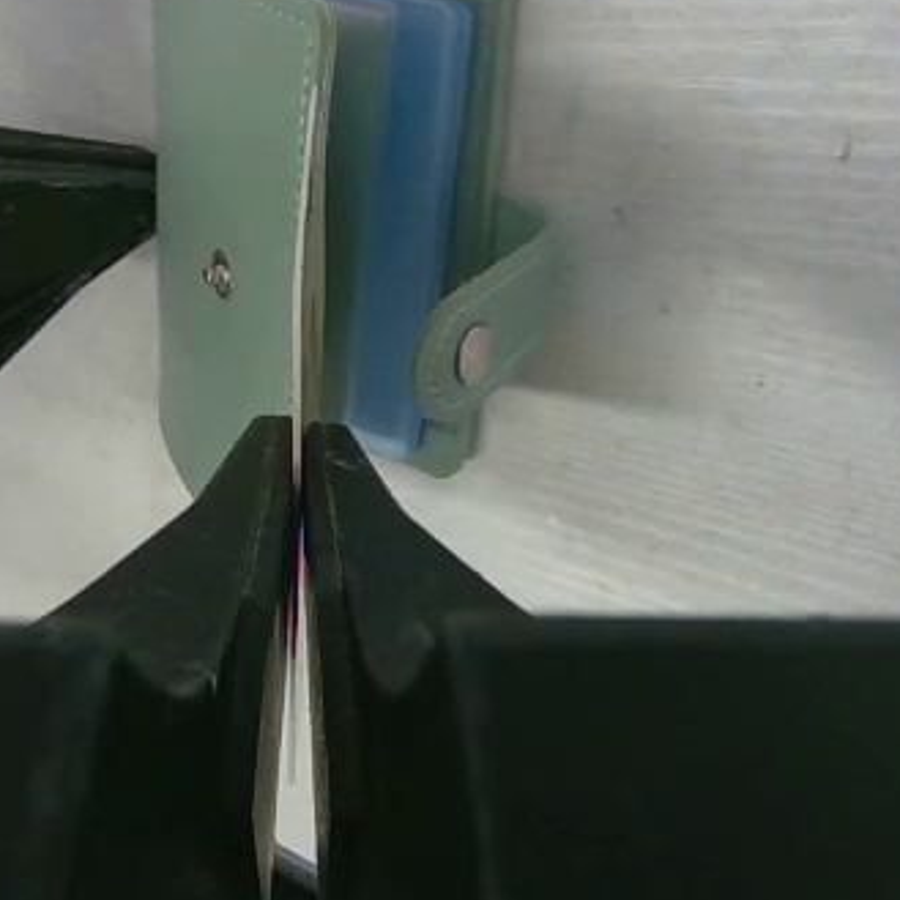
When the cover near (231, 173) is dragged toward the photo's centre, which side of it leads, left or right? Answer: right
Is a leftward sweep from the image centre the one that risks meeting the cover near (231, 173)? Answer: yes
